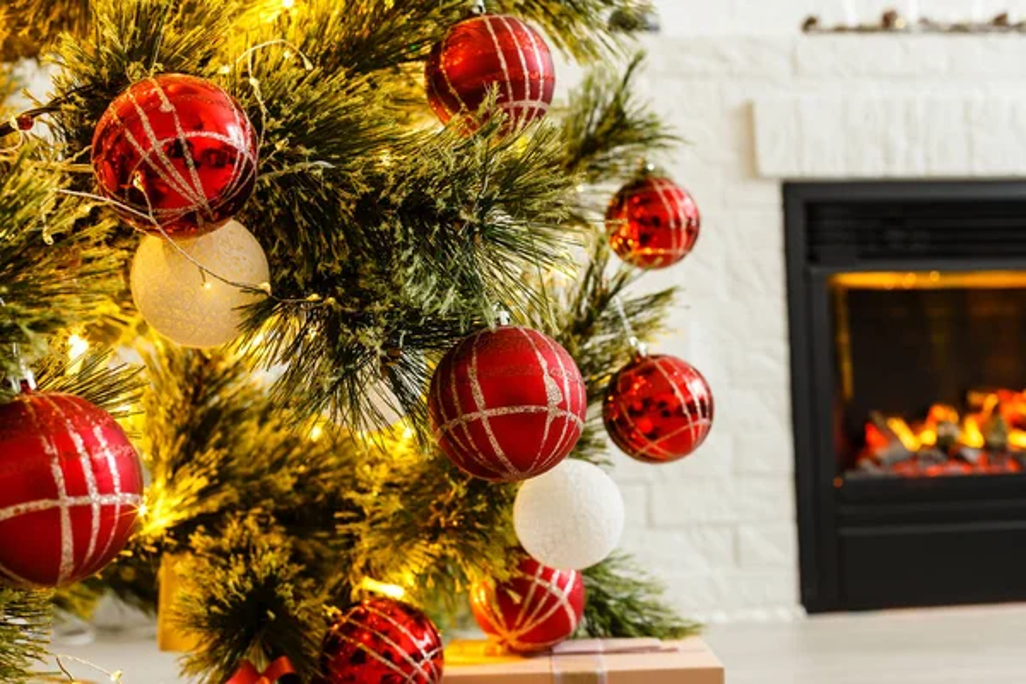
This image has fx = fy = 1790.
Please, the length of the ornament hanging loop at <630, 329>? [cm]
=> 4 centimetres
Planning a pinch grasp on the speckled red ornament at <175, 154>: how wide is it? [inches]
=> 3 inches
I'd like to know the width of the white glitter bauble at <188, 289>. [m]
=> 0.07 metres
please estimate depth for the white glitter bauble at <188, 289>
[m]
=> 0.90 metres
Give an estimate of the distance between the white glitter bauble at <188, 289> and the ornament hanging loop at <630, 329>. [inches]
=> 15 inches
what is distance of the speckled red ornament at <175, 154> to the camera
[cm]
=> 82 centimetres
